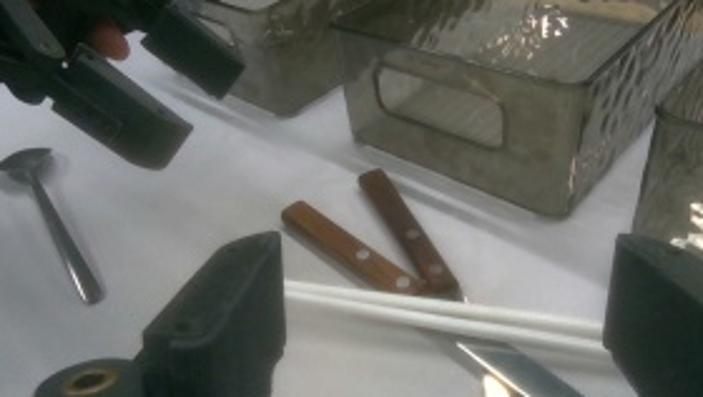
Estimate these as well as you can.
**Question:** If I drew a straight line from the spot at (38, 295) to the spot at (71, 84), how long would it be (cm)?
**Answer:** 15.3

**Question:** Which one is less deep in the scene, the spot at (11, 212) or the spot at (16, 139)?
**Answer:** spot at (11, 212)

**Question:** Find out if the spot at (234, 297) is farther than 5 centimeters from the camera
**Answer:** yes

**Question:** Judge whether the spot at (267, 247) lies more than 3.8 centimeters away from the camera.
**Answer:** yes

**Question:** Which of these two is further from the camera: the spot at (71, 84), the spot at (282, 177)?
**Answer:** spot at (282, 177)

**Question:** Range to the spot at (38, 295) (cm)?
**Answer:** 28.8

**Question:** From the spot at (282, 177), how far is the spot at (267, 247) (cm)?
**Answer:** 24.8

**Question:** The spot at (234, 297) from the spot at (16, 139), distance (cm)?
**Answer:** 41.9

